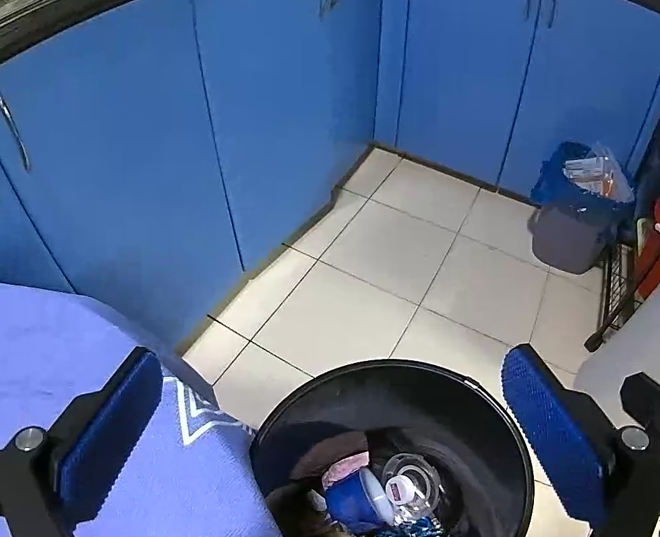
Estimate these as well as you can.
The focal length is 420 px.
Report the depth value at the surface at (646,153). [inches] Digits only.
33.5
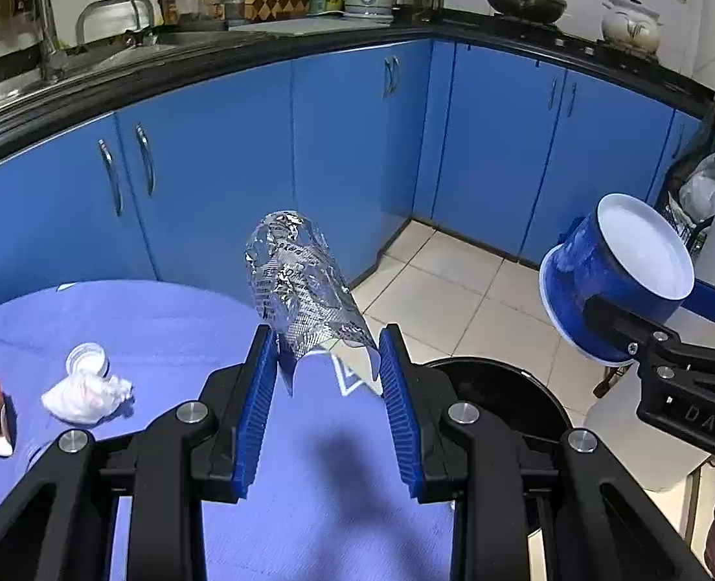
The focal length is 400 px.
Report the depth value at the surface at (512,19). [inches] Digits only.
44.2
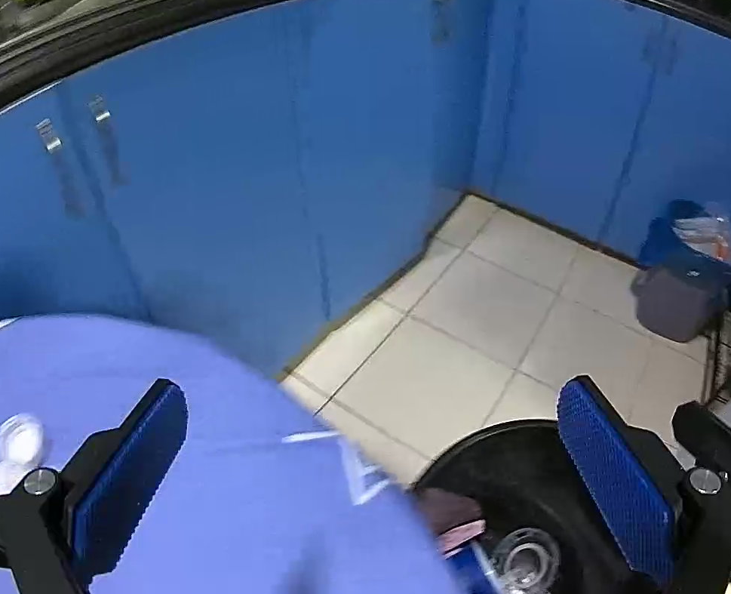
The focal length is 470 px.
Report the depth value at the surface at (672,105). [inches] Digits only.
34.9
